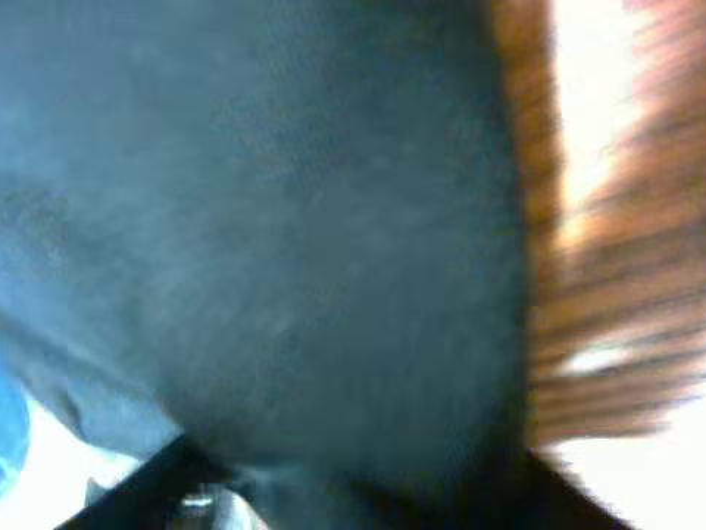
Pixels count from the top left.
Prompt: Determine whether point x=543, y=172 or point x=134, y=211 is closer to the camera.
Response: point x=543, y=172

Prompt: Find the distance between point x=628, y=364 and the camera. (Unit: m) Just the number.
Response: 0.078

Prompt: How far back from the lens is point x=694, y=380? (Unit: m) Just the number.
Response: 0.074

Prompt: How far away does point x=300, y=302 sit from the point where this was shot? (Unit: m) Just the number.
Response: 0.083

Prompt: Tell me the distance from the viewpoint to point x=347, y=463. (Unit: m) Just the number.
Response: 0.084

